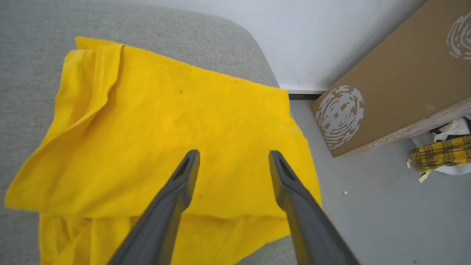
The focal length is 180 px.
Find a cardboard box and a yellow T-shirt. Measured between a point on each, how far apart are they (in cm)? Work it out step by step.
Cardboard box: pixel (397, 84), depth ≈ 48.2 cm
Yellow T-shirt: pixel (165, 121), depth ≈ 13.6 cm
Difference across the image ≈ 51.6 cm
Depth difference = 48.2 - 13.6 = 34.6 cm
Straight-line distance = √(difference across the image² + depth difference²) = √(51.6² + 34.6²) = 62.1 cm
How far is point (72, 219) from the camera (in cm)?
10.8
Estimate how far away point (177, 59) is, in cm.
21.1
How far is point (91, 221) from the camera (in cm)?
10.6
